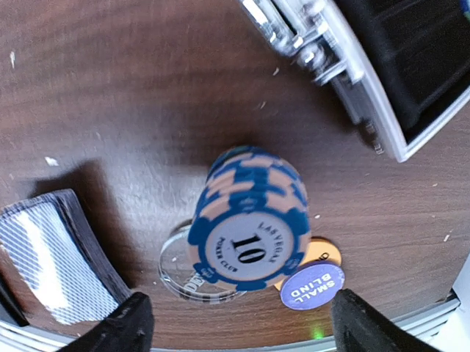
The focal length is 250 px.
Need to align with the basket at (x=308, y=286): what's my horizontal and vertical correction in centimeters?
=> I'd need a view that shows the basket, and this one doesn't.
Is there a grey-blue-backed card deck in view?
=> yep
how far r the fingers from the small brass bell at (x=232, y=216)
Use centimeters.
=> I can't spot any small brass bell.
